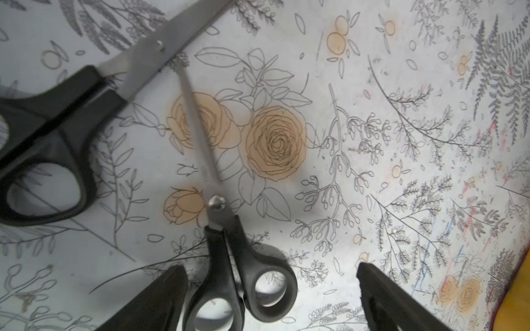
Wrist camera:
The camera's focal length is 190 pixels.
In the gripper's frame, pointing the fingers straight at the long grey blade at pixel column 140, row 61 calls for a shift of 5.2 centimetres to the left and 9.0 centimetres up.
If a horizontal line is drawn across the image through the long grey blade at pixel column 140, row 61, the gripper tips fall below it.
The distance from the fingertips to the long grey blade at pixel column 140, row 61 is 10.6 centimetres.
